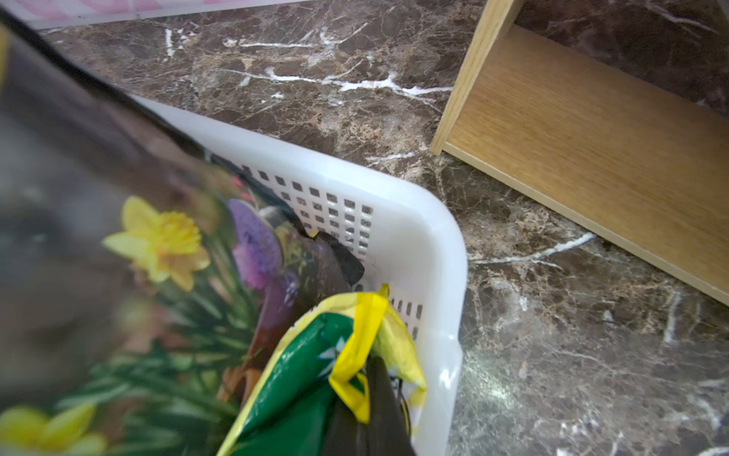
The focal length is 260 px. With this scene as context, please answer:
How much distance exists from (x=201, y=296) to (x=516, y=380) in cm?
23.0

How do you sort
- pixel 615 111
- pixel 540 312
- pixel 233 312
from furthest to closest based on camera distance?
pixel 615 111 → pixel 540 312 → pixel 233 312

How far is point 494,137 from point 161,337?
26.0 centimetres

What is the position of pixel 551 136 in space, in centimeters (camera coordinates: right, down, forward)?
(17.1, -7.7, 23.0)

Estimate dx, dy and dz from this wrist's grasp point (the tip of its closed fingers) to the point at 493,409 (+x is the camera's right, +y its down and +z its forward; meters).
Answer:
(0.101, 0.078, 0.101)

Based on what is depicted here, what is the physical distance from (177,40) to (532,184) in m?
0.406

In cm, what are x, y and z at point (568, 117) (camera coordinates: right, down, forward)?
(19.0, -9.5, 23.4)

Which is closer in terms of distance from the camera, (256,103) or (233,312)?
(233,312)

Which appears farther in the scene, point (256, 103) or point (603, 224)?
point (256, 103)

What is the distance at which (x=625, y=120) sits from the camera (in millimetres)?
231

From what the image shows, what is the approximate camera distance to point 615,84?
241mm

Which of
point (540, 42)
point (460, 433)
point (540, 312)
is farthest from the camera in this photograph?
point (540, 42)

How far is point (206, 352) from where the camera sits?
0.249 feet

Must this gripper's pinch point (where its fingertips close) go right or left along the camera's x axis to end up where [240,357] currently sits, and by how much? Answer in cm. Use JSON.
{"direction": "left", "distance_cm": 4.2}

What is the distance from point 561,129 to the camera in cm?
23.1

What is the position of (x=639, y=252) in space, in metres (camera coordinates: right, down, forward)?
(0.226, 0.018, 0.207)

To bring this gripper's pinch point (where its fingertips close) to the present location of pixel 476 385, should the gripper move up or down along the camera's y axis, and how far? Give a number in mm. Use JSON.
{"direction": "down", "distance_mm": 64}

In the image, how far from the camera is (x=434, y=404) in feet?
0.334

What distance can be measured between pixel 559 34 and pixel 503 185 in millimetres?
189

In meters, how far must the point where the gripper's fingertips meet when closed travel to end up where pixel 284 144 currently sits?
0.109

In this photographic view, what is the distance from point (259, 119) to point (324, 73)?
0.276 ft

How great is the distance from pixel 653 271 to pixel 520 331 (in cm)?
12.9

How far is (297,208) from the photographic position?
16.5 centimetres

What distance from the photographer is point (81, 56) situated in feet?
0.964

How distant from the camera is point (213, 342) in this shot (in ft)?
0.254

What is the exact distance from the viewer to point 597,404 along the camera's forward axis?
0.195m

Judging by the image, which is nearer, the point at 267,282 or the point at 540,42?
the point at 267,282
